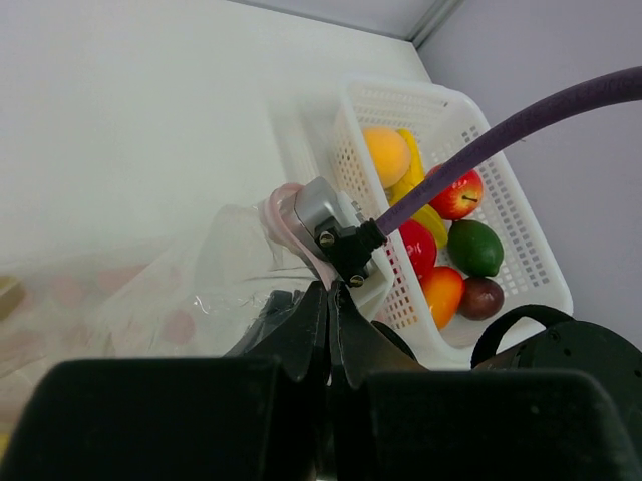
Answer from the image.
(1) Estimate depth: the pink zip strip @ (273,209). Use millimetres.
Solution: 147 mm.
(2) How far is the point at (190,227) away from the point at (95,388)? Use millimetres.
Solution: 381 mm.
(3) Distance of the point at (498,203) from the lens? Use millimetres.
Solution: 554 mm.
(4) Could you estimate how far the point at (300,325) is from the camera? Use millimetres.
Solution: 100 mm.
